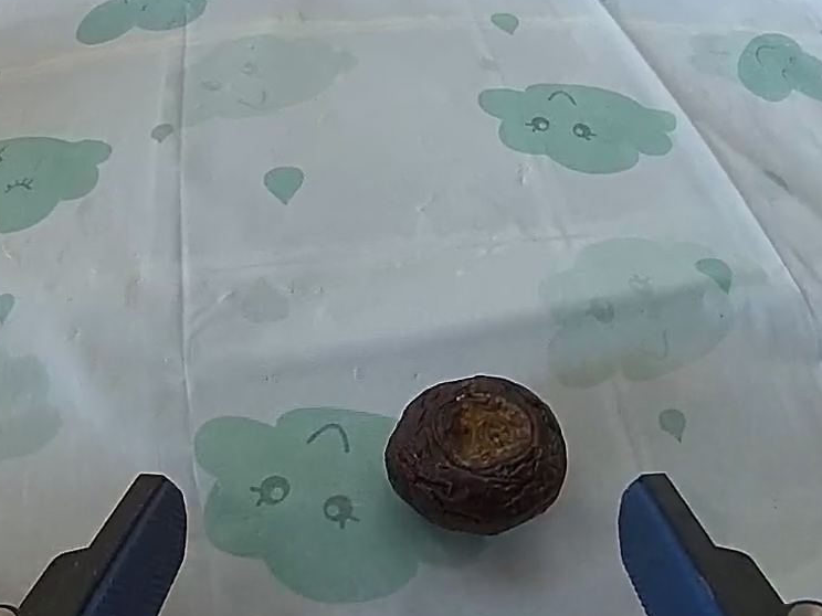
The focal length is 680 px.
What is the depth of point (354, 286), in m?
0.175
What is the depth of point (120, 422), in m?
0.149
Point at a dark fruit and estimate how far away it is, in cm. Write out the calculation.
Location: (473, 457)
Edge pixels: (385, 455), (566, 455)
Size in the image = 566 - 385 = 181 px
Physical size ≈ 3.7 cm
Depth = focal length * physical size / size in the image = 680 * 3.7 / 181 = 13.9 cm
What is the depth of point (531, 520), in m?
0.143
